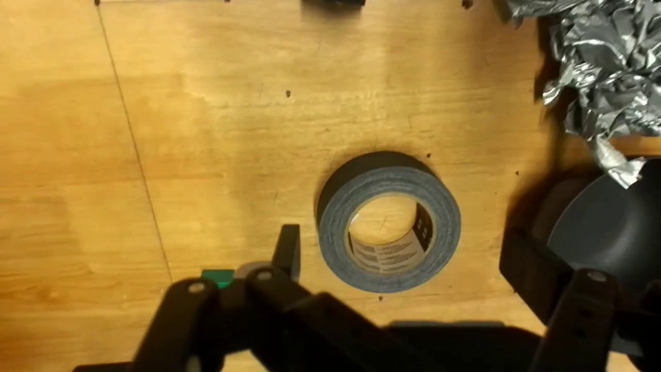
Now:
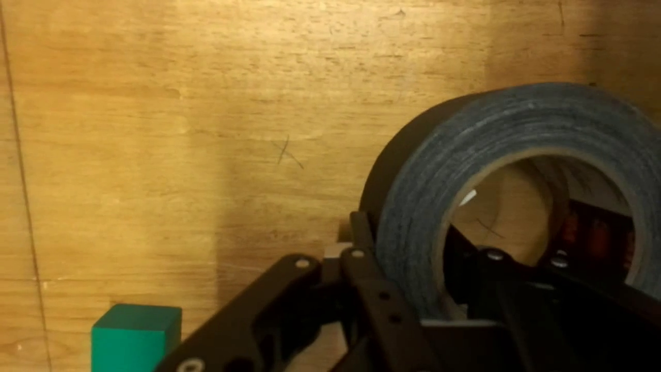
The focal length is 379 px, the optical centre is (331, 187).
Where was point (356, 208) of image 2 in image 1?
[312, 220]
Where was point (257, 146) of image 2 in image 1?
[263, 196]
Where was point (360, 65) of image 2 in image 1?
[309, 155]
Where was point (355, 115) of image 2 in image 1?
[309, 178]
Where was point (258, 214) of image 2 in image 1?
[267, 226]
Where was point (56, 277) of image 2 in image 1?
[173, 260]
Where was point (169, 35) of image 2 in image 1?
[215, 149]
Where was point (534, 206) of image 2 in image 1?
[404, 213]
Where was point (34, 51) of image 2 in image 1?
[153, 162]
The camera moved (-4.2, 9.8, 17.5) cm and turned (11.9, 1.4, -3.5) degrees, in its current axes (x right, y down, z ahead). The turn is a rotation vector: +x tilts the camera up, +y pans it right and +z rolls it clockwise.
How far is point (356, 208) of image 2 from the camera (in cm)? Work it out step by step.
Match in image 1: (312, 220)
Lens distortion: small
Without the rotation = (312, 220) rotated by (-11.9, -1.4, 3.5) degrees = (297, 300)
Parallax in y = 300 - 208 = 92 px
Pixels from centre = 300 - 187 = 113 px
Depth = (focal length * move down - pixels from centre * move ahead) / parallax = (379 * 9.8 - 113 * 17.5) / 92 = (3714.2 - 1977.5) / 92 = 1736.7 / 92 = 18.9 cm
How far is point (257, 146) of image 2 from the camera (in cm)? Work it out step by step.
Match in image 1: (263, 196)
Lens distortion: small
Without the rotation = (263, 196) rotated by (-11.9, -1.4, 3.5) degrees = (249, 272)
Parallax in y = 272 - 146 = 126 px
Pixels from centre = 272 - 187 = 85 px
Depth = (focal length * move down - pixels from centre * move ahead) / parallax = (379 * 9.8 - 85 * 17.5) / 126 = (3714.2 - 1487.5) / 126 = 2226.7 / 126 = 17.7 cm
